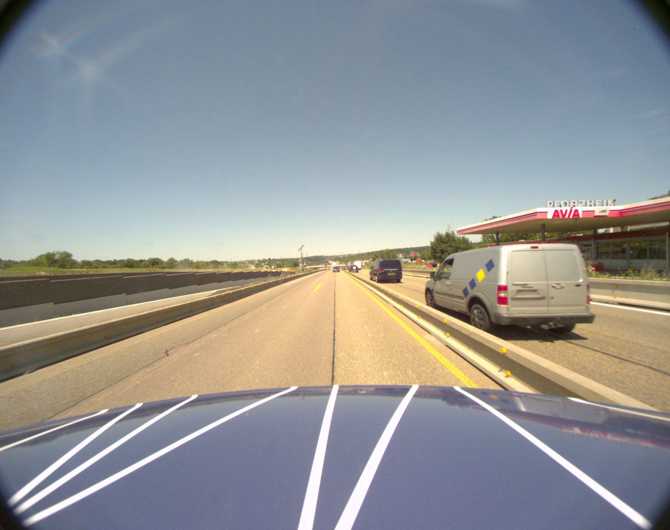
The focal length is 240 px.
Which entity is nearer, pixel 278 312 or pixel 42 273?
pixel 278 312

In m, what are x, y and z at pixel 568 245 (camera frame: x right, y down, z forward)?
(29.68, -2.81, 30.13)

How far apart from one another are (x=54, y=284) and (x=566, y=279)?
48351 millimetres

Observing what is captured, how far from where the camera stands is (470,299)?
5.15m

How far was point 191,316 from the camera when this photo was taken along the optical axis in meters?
8.31

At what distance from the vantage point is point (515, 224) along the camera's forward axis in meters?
20.8

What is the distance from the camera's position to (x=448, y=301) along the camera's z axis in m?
6.20

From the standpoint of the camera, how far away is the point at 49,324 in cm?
2319

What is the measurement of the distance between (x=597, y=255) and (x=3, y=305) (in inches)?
1829

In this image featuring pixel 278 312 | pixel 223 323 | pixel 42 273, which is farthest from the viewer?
pixel 42 273

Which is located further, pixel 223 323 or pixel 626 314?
pixel 223 323

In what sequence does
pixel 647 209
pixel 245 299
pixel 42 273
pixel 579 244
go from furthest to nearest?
pixel 42 273, pixel 579 244, pixel 647 209, pixel 245 299

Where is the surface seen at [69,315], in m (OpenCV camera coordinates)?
(-36.01, 6.47, 31.75)

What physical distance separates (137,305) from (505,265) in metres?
46.3

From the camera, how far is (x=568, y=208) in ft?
58.8

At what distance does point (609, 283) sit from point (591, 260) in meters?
0.39

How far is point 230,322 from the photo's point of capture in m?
7.38

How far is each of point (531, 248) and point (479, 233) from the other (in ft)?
46.1

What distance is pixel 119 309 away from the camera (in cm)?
3255

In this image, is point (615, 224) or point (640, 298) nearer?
point (640, 298)

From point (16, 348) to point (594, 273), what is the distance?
87.1 ft

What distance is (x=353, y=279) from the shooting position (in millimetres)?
24781

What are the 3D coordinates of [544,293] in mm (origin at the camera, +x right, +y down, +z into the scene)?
(2977, 376, 3369)
